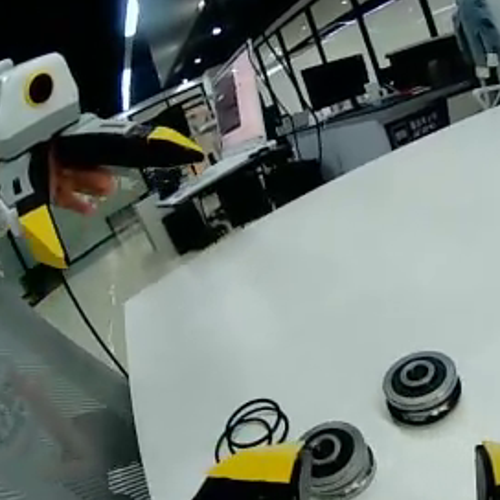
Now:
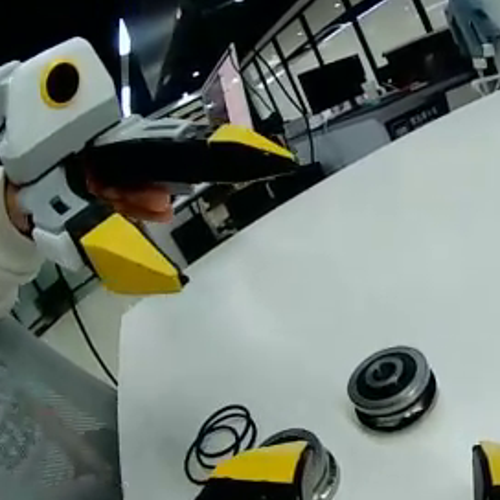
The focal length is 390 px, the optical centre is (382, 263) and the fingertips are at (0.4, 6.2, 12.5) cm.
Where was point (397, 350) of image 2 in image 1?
[429, 354]
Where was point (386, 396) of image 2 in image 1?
[419, 395]
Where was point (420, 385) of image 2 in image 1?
[448, 387]
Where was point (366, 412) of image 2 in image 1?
[399, 407]
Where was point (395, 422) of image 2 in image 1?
[423, 418]
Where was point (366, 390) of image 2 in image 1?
[401, 388]
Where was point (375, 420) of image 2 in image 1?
[406, 414]
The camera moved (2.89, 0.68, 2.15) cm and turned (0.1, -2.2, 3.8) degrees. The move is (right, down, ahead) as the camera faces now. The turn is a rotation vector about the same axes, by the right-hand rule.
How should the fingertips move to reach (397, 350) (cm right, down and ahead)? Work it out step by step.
Same point in image 1: (429, 354)
Lens distortion: small
Corrected for the turn = (429, 354) rotated by (-0.1, 2.2, -3.8) degrees = (450, 351)
Parallax in x = 450 - 397 = 53 px
Pixels from centre = 450 - 382 = 68 px
Depth = (focal length * move right - pixels from centre * move ahead) / parallax = (390 * 2.89 - 68 * 2.15) / 53 = (1127.1 - 146.2) / 53 = 980.9 / 53 = 18.5 cm
Right of the camera = (x - centre x) * depth / focal length = (397 - 382) * 18.5 / 390 = 0.7 cm
Down from the camera = (y - centre y) * depth / focal length = (350 - 263) * 18.5 / 390 = 4.1 cm
From the fingertips = (right, down, depth) - fingertips = (0.7, 4.1, 18.5) - (0.4, 6.2, 12.5) = (0.3, -2.1, 6.0) cm
Between the fingers? no
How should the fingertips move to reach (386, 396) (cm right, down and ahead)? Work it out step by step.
Same point in image 1: (419, 395)
Lens distortion: small
Corrected for the turn = (419, 395) rotated by (-0.1, 2.2, -3.8) degrees = (443, 393)
Parallax in x = 443 - 386 = 57 px
Pixels from centre = 443 - 382 = 61 px
Depth = (focal length * move right - pixels from centre * move ahead) / parallax = (390 * 2.89 - 61 * 2.15) / 57 = (1127.1 - 131.15) / 57 = 995.95 / 57 = 17.5 cm
Right of the camera: about 0.2 cm
Down from the camera: about 6.2 cm
From the fingertips = (right, down, depth) - fingertips = (0.2, 6.2, 17.5) - (0.4, 6.2, 12.5) = (-0.2, 0.0, 5.0) cm
Between the fingers? no
